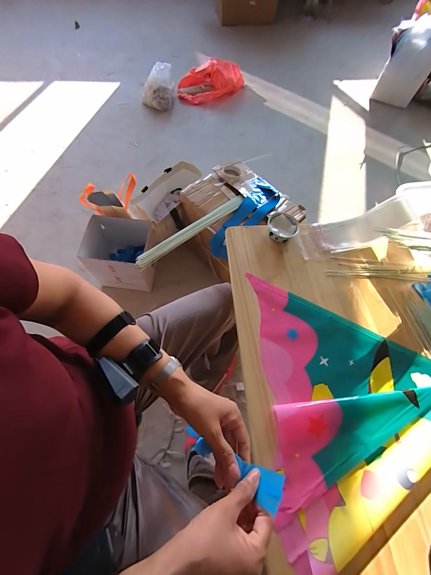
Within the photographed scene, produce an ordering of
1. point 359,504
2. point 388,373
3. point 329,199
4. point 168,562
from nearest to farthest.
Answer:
point 168,562 → point 359,504 → point 388,373 → point 329,199

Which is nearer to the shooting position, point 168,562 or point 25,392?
point 25,392

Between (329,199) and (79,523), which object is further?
(329,199)

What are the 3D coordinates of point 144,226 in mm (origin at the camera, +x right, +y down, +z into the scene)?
(-308, -269, 1051)

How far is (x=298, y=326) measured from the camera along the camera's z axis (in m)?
0.572

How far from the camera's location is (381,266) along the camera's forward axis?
66.2 cm

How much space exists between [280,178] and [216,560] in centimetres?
174.4

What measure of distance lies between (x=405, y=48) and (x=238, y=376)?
248.3cm

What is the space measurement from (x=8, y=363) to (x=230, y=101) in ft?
7.633

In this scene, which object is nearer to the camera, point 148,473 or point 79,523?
point 79,523

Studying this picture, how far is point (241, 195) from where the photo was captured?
989mm

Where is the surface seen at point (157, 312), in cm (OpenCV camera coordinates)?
(-14.1, 5.8, 59.2)

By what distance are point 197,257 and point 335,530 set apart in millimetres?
966

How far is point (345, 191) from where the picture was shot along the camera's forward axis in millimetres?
1497

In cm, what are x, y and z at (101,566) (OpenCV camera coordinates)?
(-11.4, 27.8, 25.3)

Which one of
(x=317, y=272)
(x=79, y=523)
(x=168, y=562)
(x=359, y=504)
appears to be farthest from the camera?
(x=317, y=272)

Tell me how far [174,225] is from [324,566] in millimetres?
1070

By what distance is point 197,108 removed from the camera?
71.08 inches

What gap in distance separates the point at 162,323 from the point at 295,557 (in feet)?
1.523

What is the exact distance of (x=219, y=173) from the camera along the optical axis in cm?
104.4

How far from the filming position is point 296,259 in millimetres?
656

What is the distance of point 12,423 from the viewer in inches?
7.46

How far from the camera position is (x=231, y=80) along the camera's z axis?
186.8 cm
